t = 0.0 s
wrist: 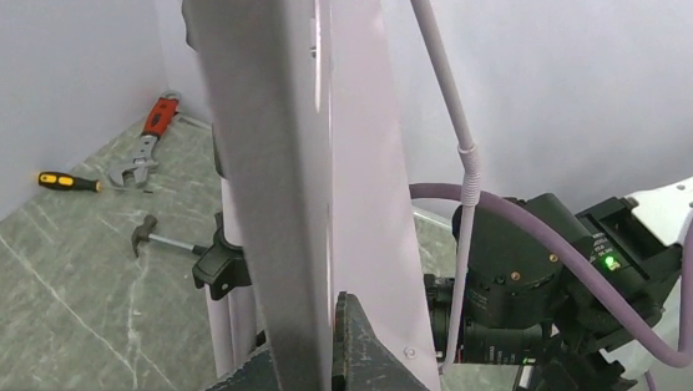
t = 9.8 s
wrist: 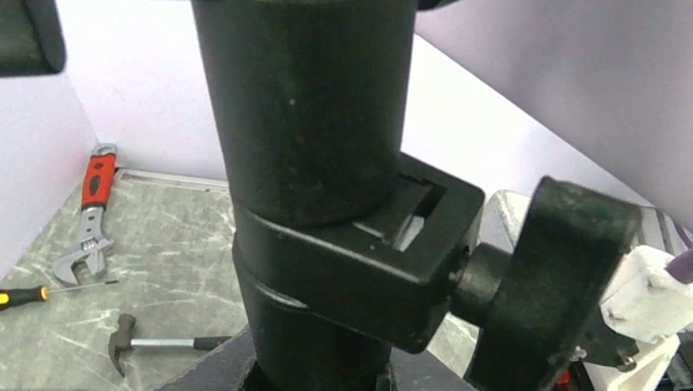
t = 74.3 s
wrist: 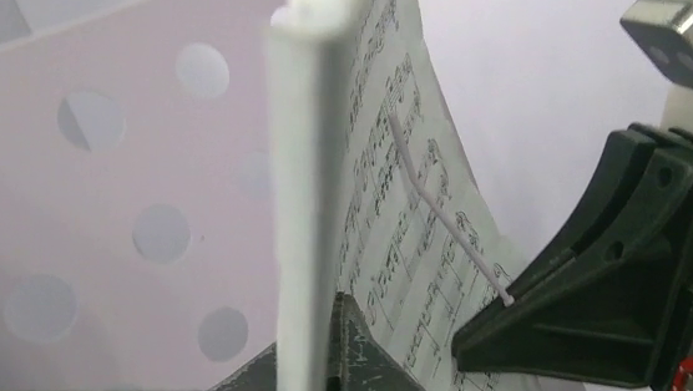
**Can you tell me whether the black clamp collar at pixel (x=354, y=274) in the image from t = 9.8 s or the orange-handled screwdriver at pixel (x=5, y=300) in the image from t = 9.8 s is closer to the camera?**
the black clamp collar

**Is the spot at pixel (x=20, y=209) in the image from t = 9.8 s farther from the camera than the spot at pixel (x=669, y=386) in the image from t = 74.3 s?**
yes

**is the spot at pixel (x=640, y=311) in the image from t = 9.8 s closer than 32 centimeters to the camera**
yes

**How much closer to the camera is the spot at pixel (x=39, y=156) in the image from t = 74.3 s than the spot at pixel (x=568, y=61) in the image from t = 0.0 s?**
48.1 centimeters

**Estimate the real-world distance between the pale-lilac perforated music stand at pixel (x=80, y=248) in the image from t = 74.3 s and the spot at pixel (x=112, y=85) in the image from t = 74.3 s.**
approx. 6.0 centimeters

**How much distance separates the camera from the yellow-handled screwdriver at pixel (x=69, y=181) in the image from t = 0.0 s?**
approx. 78.1 centimeters

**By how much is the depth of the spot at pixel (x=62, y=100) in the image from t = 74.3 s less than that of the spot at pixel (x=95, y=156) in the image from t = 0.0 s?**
68.0 centimeters

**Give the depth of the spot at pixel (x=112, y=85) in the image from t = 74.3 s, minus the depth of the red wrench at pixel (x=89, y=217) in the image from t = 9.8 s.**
-47.8 centimeters

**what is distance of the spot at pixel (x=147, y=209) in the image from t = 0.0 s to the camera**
approx. 78.3 centimeters

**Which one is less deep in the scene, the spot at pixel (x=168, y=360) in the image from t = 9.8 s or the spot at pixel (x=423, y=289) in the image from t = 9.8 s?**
the spot at pixel (x=423, y=289) in the image from t = 9.8 s

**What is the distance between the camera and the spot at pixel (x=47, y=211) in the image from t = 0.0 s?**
approx. 76.2 centimeters

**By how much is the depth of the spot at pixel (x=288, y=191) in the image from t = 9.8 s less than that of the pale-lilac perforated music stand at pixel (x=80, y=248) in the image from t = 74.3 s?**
10.1 centimeters

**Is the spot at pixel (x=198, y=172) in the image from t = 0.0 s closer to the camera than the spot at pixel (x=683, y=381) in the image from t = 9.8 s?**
no

